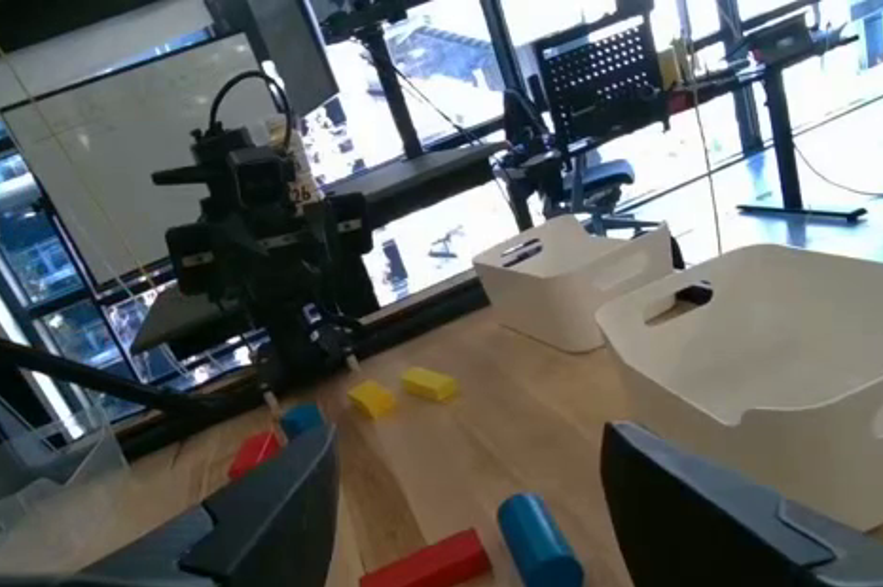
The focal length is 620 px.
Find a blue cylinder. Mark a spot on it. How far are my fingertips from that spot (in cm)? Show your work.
Where the fingertips would meet: at (479, 446), depth ≈ 10.9 cm
Blue cylinder: at (548, 567), depth ≈ 31.1 cm
Ahead = object depth − fingertip depth = 31.1 − 10.9 = 20.2 cm
Right of the fingertips ≈ 5.5 cm
Down from the fingertips ≈ 9.6 cm
Distance = √(ahead² + right² + down²) = √(20.2² + 5.5² + 9.6²) = 23.0 cm
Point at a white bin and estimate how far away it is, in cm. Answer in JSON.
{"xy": [827, 379], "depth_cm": 40.1}
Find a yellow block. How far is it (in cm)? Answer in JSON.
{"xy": [427, 381], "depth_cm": 60.5}
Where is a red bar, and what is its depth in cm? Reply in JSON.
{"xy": [410, 580], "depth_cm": 35.1}
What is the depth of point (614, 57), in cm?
236.6
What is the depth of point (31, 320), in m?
3.24
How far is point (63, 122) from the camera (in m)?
2.75
